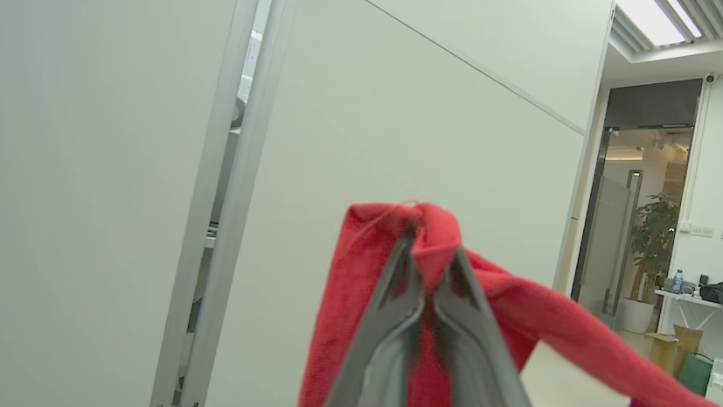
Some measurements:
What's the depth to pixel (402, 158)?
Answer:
Approximately 865mm
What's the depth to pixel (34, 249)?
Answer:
Approximately 571mm
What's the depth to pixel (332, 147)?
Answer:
Approximately 781mm
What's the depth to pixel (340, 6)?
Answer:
Approximately 763mm
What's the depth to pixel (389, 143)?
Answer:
Approximately 844mm
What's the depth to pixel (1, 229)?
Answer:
Approximately 552mm
